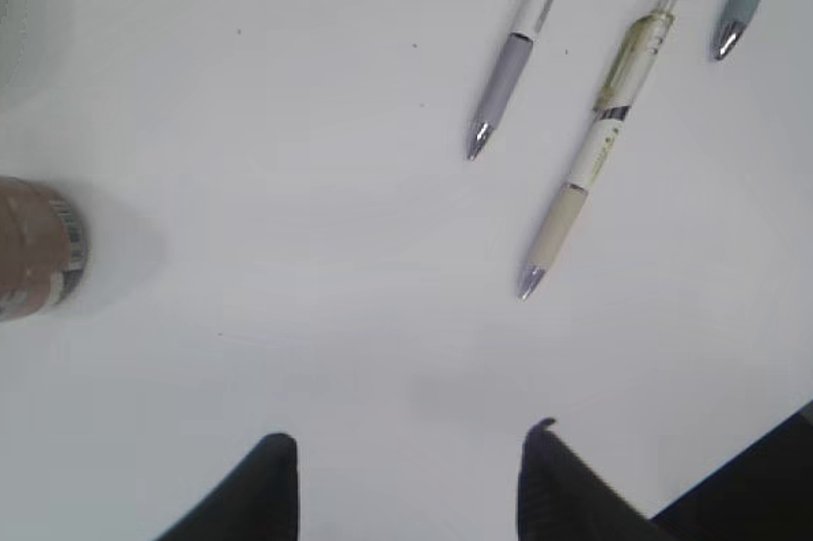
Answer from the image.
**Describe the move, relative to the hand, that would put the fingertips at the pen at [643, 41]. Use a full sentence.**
In gripper coordinates, the offset from the fingertips to the pen at [643, 41] is 103 millimetres to the right, 74 millimetres up and 214 millimetres forward.

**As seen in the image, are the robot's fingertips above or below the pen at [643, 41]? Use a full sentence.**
The robot's fingertips appear below the pen at [643, 41] in the image.

